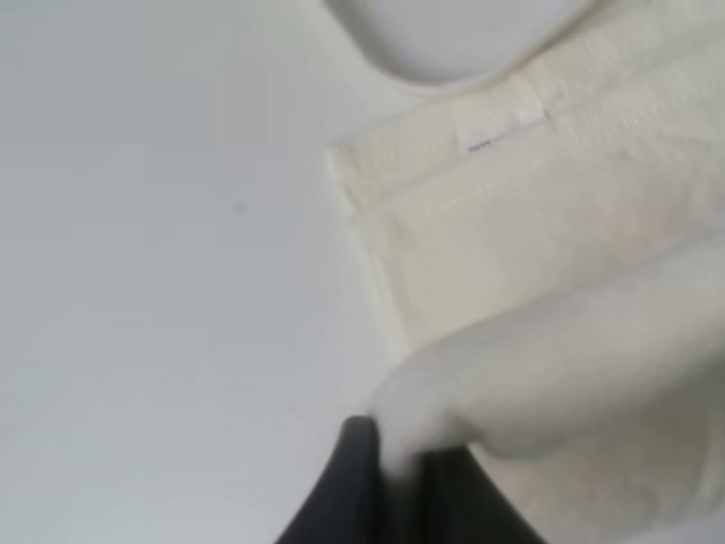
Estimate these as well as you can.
d(pixel [239, 113], the cream towel seen at [545, 238]): 121 millimeters
estimated depth of the cream towel seen at [545, 238]: 207 millimeters
camera range to pixel [239, 113]: 253 millimeters
